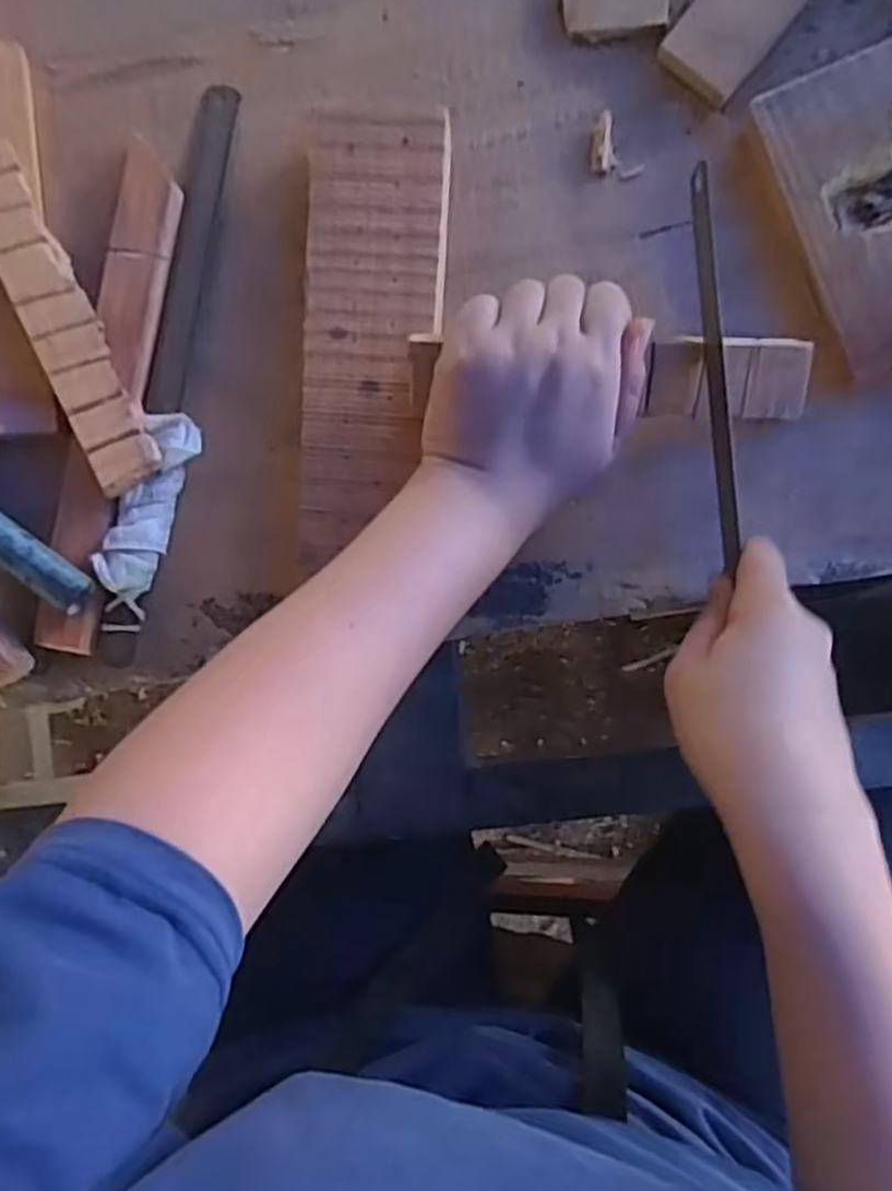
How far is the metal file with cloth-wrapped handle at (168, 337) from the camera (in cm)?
42.2
